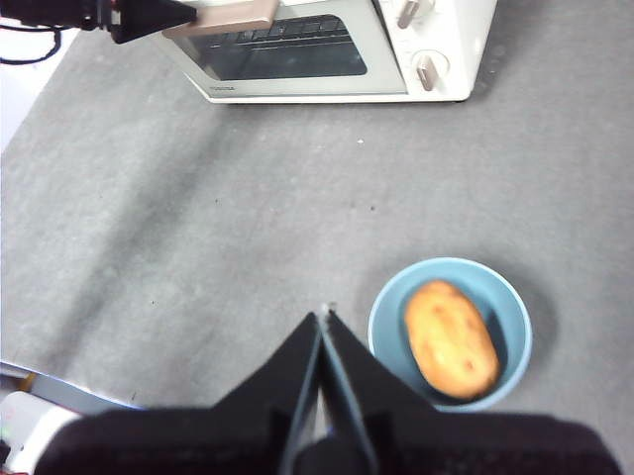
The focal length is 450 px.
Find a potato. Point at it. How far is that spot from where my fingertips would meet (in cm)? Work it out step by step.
Where the fingertips would meet: at (324, 322), depth ≈ 13.4 cm
Potato: at (451, 339), depth ≈ 33.7 cm
Ahead = object depth - fingertip depth = 33.7 - 13.4 = 20.3 cm
Right of the fingertips ≈ 9.5 cm
Down from the fingertips ≈ 5.3 cm
Straight-line distance = √(ahead² + right² + down²) = √(20.3² + 9.5² + 5.3²) = 23.0 cm
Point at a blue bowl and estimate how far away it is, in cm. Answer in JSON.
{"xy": [391, 341], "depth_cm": 38.0}
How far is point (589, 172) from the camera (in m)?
0.413
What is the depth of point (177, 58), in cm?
57.4
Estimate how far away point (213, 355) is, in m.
0.477
